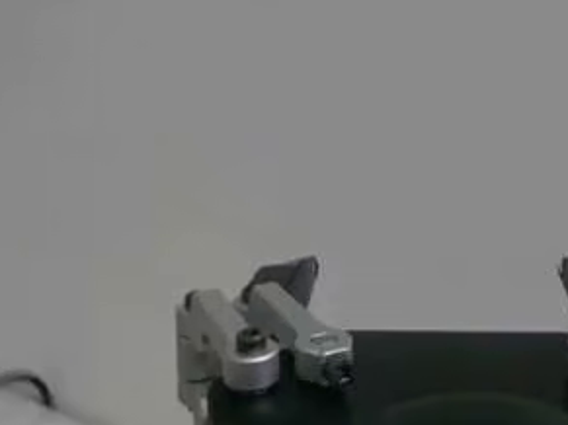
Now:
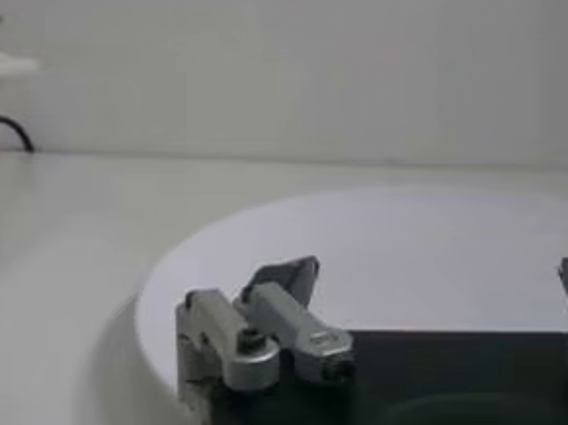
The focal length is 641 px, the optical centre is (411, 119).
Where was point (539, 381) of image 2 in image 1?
on the gripper
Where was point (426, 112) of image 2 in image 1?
out of view
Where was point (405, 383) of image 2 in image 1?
on the gripper
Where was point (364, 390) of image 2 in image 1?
on the gripper
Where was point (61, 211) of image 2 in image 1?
out of view
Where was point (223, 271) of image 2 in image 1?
out of view
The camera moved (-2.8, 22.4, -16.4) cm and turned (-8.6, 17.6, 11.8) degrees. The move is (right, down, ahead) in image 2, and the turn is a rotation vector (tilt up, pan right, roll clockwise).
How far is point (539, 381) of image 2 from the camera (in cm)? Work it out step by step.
In image 1: it moves with the camera, so can't triangulate
Depth ≈ 14.4 cm
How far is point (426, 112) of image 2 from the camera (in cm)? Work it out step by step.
In image 1: out of view, so can't triangulate
Depth ≈ 65.4 cm
